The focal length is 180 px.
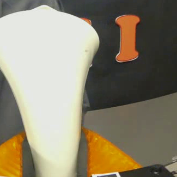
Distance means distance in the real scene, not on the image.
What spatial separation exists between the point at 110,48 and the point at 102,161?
1.007m

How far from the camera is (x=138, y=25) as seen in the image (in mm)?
1048

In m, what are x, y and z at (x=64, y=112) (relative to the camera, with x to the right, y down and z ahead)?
(-0.015, 0.019, 0.118)

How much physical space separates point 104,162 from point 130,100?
1.203 metres

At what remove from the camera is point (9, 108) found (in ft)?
0.959

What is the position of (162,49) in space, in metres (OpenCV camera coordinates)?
(0.541, -0.293, 1.176)

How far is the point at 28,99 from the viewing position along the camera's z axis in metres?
0.114

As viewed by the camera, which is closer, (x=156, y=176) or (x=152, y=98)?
(x=156, y=176)

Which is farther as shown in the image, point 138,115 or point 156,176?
point 138,115

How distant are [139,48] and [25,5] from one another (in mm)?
977

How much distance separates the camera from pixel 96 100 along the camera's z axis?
1163 mm

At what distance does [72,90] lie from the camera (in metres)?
0.121

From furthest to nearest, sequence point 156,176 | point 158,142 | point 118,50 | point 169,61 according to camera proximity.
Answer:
point 169,61 > point 118,50 > point 158,142 > point 156,176

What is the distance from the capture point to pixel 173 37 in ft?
3.828

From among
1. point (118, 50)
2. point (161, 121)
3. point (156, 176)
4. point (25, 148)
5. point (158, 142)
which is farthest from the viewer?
point (118, 50)

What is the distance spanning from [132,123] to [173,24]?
3.275 ft

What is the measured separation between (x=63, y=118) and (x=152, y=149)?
0.390 m

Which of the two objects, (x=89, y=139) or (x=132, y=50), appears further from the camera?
(x=132, y=50)

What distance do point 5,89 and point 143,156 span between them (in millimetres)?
361

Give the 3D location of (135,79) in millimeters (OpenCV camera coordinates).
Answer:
(327, -59, 1202)

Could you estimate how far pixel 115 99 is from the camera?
3.974 feet

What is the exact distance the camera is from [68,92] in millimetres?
119

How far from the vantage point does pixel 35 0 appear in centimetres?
25.8
